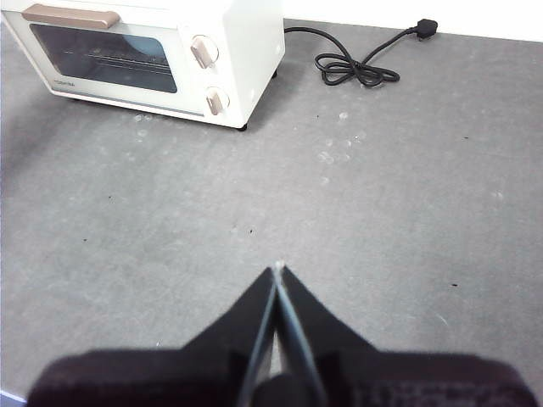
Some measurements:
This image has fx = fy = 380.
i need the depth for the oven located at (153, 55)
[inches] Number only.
20.4
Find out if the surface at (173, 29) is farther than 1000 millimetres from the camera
No.
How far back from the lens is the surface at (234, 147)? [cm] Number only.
58.9
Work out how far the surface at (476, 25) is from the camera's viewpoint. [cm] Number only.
70.4
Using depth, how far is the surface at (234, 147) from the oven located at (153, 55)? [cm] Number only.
16.8
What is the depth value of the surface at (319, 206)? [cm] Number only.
51.1
